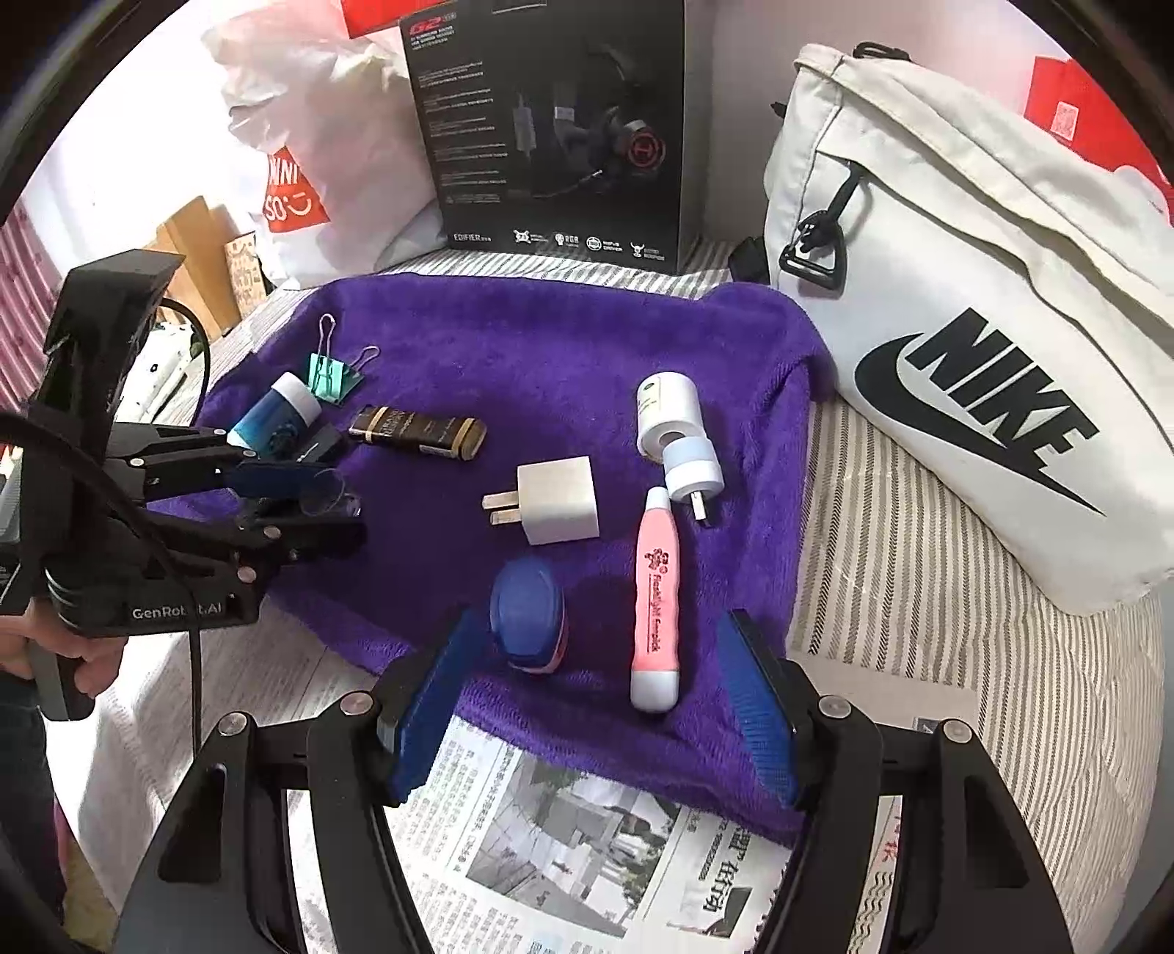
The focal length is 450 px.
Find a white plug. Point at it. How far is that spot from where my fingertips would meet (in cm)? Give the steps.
Where the fingertips would meet: pixel (599, 624), depth ≈ 12.9 cm
White plug: pixel (552, 501), depth ≈ 16.3 cm
Forward = object depth - fingertip depth = 16.3 - 12.9 = 3.4 cm
Right of the fingertips ≈ -1.7 cm
Down from the fingertips ≈ -3.6 cm
Total distance = sqrt(forward^2 + right^2 + down^2) = sqrt(3.4^2 + (-1.7)^2 + (-3.6)^2) = 5.2 cm
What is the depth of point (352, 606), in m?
0.172
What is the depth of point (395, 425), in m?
0.214
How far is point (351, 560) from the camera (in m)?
0.185
